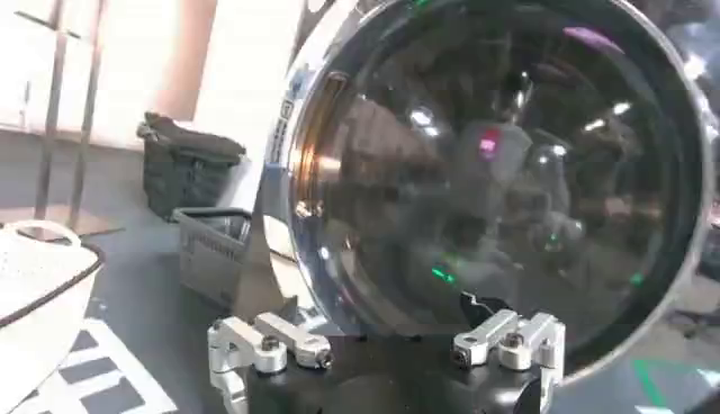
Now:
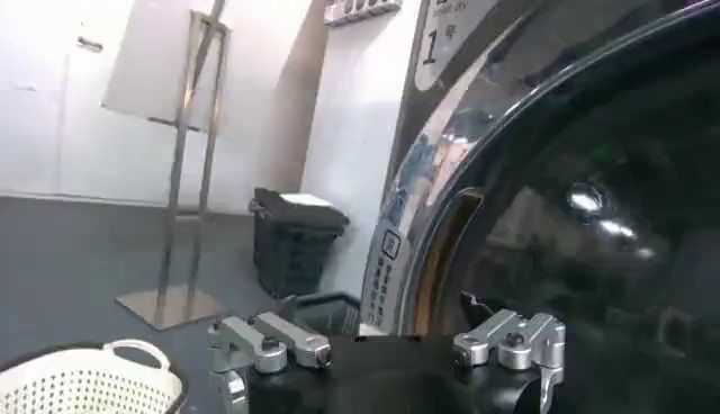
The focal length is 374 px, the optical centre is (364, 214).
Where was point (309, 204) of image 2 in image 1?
[205, 132]
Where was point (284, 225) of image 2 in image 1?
[178, 148]
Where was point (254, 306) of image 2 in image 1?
[148, 228]
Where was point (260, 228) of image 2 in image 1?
[151, 153]
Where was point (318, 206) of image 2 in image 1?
[215, 135]
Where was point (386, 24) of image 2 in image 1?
out of view
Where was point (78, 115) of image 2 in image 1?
out of view
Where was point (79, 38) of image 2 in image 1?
out of view
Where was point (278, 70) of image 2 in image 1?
out of view
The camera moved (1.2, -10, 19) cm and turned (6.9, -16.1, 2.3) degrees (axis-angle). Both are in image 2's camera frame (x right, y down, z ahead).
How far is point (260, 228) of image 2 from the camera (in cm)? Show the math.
In image 1: (151, 153)
Lens distortion: small
Without the rotation = (151, 153) rotated by (-6.9, 16.1, -2.3) degrees = (274, 208)
Disparity in y = 208 - 228 = -20 px
Pixels from centre = 208 - 214 = -6 px
Depth = (focal length · move down - pixels from centre · move ahead) / disparity = (374 · (-10) - (-6) · 19) / (-20) = (-3740 - (-114)) / (-20) = -3626 / (-20) = 181.3 cm
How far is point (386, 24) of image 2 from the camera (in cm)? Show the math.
In image 1: out of view, so can't triangulate
Depth by eye ≈ 164.6 cm
